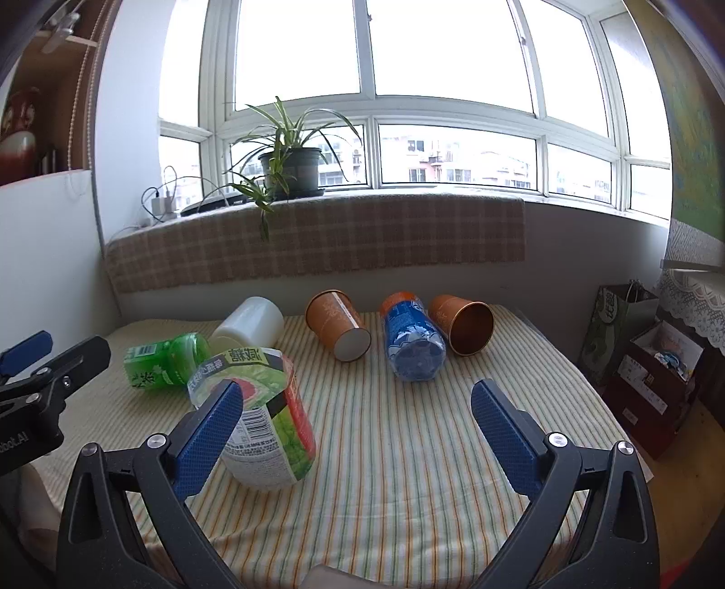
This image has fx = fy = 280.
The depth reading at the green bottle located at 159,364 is 27 cm.
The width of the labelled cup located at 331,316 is 6 cm.
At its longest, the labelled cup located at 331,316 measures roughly 10 cm.
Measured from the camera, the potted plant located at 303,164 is 56 cm away.
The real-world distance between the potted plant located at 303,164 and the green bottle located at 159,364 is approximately 49 cm.
